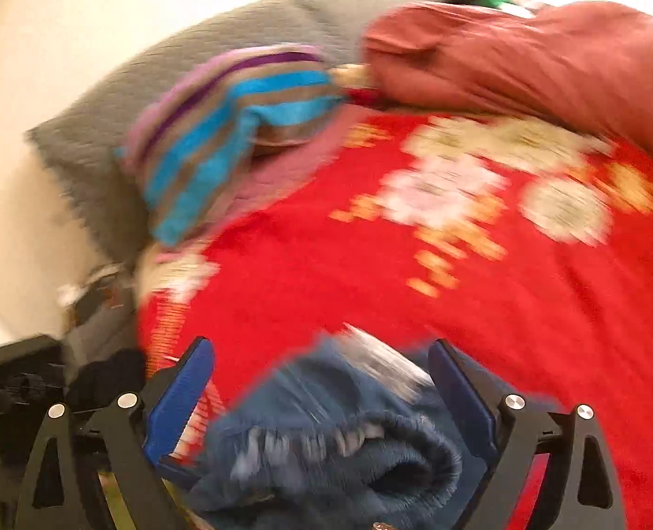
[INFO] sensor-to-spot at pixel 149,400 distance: 7 centimetres.
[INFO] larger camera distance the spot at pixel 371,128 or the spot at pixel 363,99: The spot at pixel 363,99.
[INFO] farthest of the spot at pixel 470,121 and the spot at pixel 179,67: The spot at pixel 179,67.
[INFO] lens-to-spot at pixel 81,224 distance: 64 centimetres.
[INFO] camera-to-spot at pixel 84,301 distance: 69 centimetres.
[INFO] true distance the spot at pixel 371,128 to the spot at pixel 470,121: 24 centimetres.
